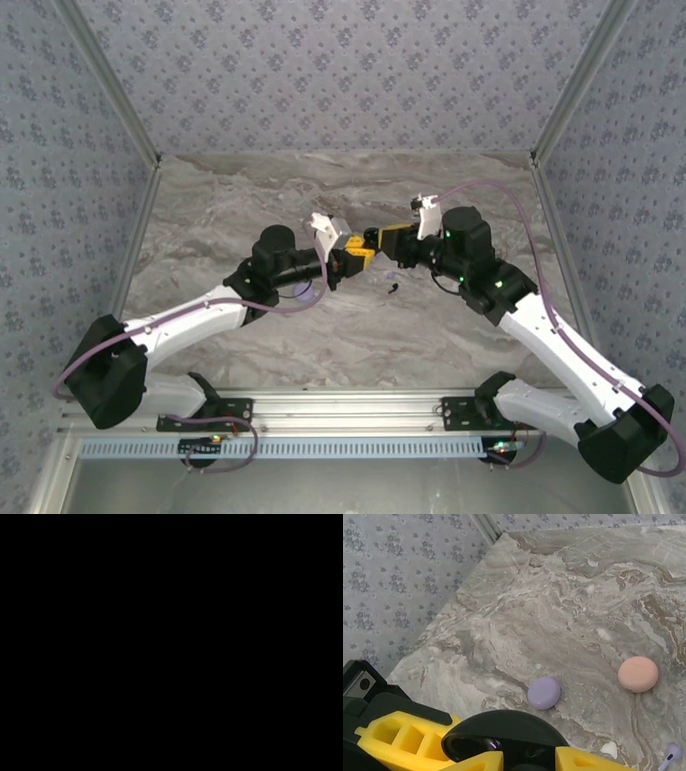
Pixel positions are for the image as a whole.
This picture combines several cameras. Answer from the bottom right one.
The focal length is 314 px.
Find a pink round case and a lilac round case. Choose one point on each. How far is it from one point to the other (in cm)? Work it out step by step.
Pink round case: at (637, 673), depth: about 39.4 cm
Lilac round case: at (545, 692), depth: about 44.6 cm
Offset in the image plane: about 11.7 cm
Depth offset = 44.6 - 39.4 = 5.2 cm
Total distance = sqrt(offset in the image plane^2 + depth offset^2) = sqrt(11.7^2 + 5.2^2) = 12.8 cm
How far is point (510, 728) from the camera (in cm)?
9.9
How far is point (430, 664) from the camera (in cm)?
64.9
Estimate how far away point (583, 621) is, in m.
0.516
